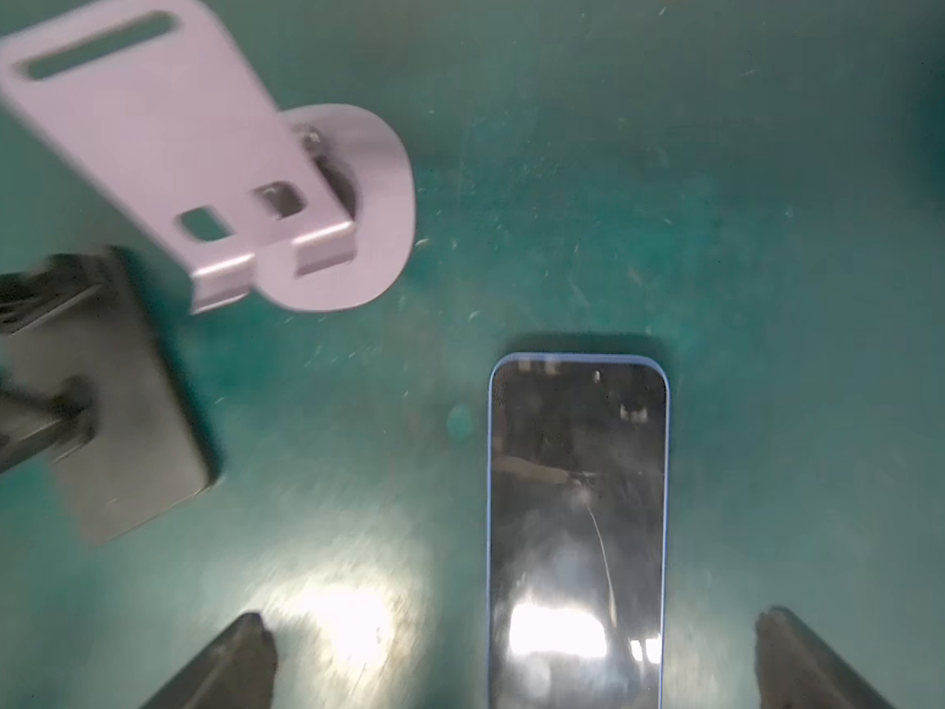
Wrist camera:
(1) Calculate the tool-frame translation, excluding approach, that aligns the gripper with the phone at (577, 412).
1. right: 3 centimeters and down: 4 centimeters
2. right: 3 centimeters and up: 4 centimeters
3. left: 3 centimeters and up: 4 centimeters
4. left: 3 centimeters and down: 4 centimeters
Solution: 1
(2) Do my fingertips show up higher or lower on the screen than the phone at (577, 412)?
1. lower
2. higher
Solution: 1
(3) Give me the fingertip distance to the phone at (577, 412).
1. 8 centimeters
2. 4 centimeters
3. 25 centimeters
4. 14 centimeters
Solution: 4
